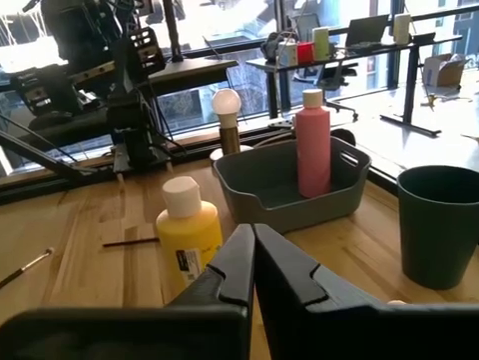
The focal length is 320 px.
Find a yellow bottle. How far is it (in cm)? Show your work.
Position in the image: (188, 224)
Edges: (161, 240), (219, 226)
Span in pixels = √((219 - 161)² + (240 - 226)²) = 60 px
Real span ≈ 4.6 cm
Depth = focal length · real span / span in pixels = 320 · 4.6 / 60 = 24.5 cm
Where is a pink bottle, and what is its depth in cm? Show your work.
Position in the image: (312, 120)
Edges: (298, 143), (330, 142)
Span in pixels = √((330 - 298)² + (143 - 142)²) = 32 px
Real span ≈ 4.7 cm
Depth = focal length · real span / span in pixels = 320 · 4.7 / 32 = 47.0 cm
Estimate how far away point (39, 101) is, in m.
0.403
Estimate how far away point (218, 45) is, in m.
3.386
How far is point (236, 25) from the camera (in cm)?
335.7
